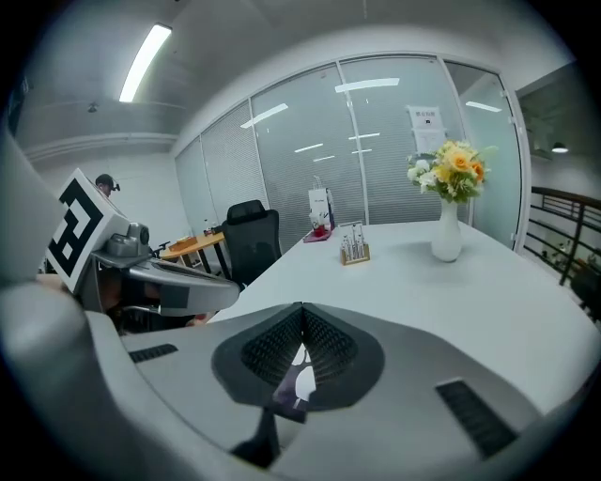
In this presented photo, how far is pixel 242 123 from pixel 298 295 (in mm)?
2054

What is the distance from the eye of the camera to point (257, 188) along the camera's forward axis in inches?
64.91

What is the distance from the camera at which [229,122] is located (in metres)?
1.487

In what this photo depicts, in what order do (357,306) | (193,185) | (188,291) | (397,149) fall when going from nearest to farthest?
1. (188,291)
2. (357,306)
3. (397,149)
4. (193,185)

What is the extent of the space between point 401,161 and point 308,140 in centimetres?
90.7

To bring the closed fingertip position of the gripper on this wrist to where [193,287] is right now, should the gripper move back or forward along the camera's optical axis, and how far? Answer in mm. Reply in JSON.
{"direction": "back", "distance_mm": 18}

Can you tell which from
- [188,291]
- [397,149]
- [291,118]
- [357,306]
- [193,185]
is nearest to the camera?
[188,291]

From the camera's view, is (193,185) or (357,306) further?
(193,185)

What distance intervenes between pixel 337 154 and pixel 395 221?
84.3cm

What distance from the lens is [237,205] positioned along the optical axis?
112.0 cm

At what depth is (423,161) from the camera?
1.042 feet

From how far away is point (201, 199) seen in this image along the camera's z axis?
2131 millimetres

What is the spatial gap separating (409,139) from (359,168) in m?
0.549

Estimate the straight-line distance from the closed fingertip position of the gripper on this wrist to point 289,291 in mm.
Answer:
307

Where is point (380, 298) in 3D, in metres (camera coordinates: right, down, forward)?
(0.184, 0.148, 0.295)

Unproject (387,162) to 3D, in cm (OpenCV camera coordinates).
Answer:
(75.7, -66.2, 107.6)

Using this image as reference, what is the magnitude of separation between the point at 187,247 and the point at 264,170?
1.221 m

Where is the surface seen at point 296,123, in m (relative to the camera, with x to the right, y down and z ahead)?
(-0.071, -1.172, 1.248)

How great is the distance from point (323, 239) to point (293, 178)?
3.196 ft

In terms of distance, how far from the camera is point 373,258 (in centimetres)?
47.4

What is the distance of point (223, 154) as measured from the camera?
1.672 meters

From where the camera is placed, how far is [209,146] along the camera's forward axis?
172.2 cm

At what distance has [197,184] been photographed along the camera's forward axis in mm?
2064

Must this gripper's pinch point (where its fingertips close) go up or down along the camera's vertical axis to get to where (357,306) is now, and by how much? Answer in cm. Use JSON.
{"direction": "down", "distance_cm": 10.9}

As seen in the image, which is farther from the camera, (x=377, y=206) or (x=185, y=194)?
(x=185, y=194)

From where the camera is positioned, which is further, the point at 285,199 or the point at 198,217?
the point at 198,217

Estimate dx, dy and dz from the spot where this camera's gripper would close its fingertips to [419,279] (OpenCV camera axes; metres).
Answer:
(0.323, 0.066, 0.206)
